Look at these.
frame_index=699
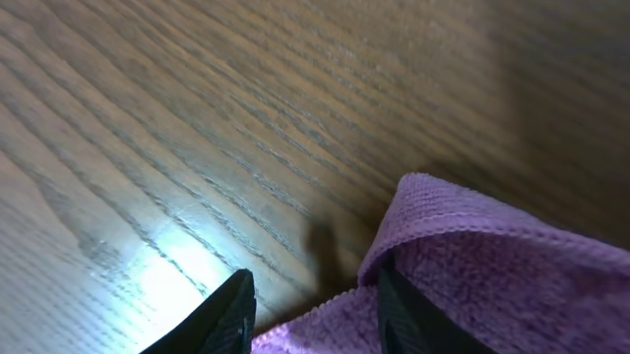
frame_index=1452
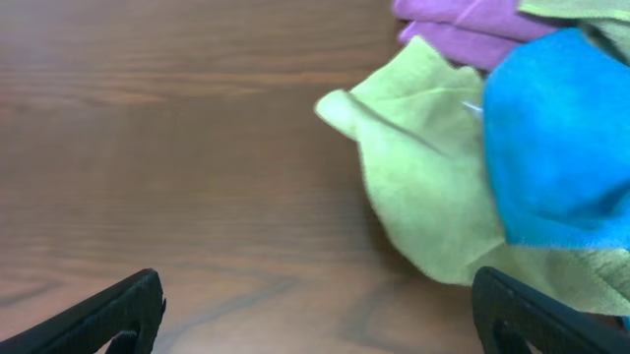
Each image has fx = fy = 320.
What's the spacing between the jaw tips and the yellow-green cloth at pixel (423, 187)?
About 12.9 centimetres

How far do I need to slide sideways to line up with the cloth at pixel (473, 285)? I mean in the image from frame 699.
Right by 5.5 centimetres

